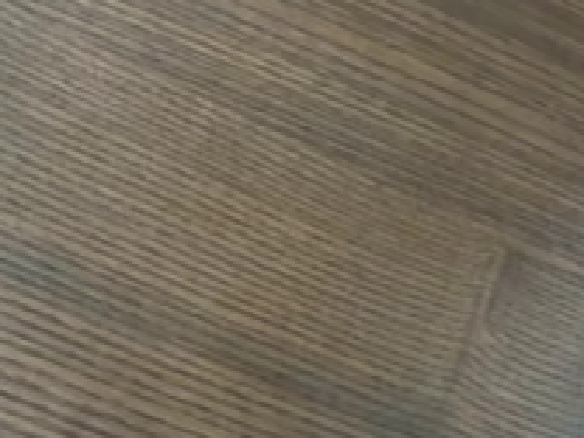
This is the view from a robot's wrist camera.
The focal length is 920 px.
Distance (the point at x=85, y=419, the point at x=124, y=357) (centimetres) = 1.5
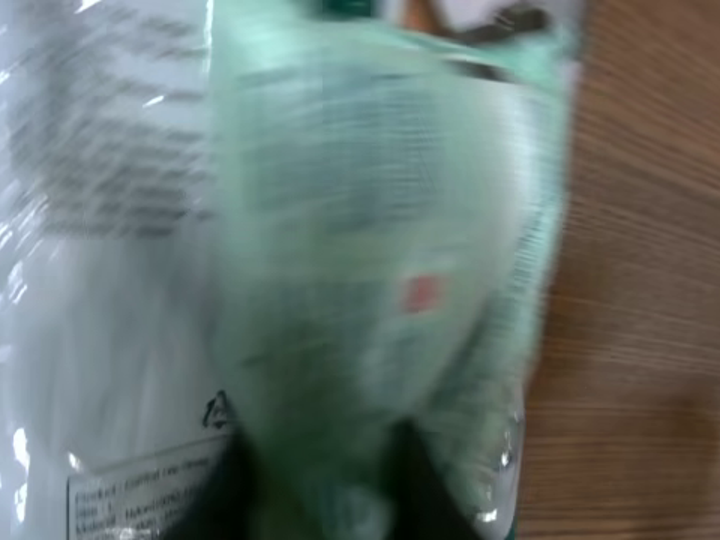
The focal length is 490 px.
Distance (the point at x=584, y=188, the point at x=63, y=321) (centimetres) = 14.5
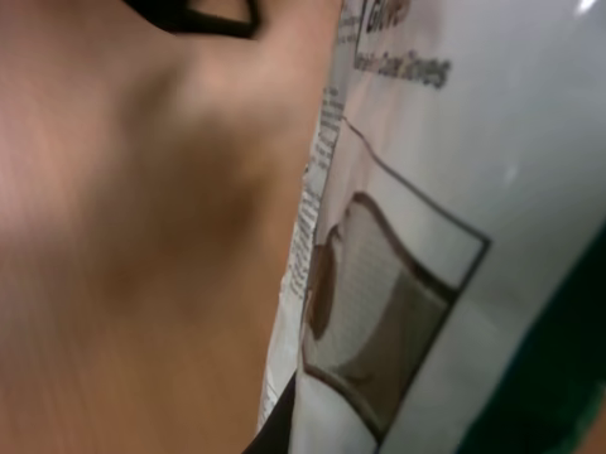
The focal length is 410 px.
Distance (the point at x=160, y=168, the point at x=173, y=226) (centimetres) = 5.3
